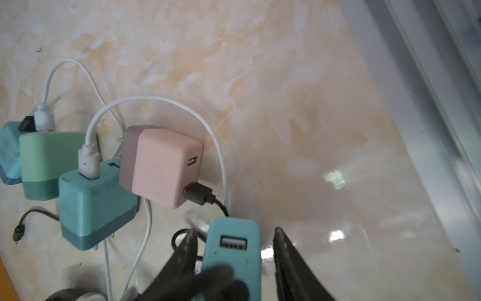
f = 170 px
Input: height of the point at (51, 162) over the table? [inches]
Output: Its height is 1.4 in.
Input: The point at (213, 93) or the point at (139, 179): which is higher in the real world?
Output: It's the point at (139, 179).
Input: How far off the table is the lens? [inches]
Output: The camera is at 4.2 in.
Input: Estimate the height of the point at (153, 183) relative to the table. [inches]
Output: Its height is 1.0 in.
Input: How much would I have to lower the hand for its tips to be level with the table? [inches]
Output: The tips are 0.9 in up.
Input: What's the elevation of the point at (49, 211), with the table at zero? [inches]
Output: It's 0.0 in up.
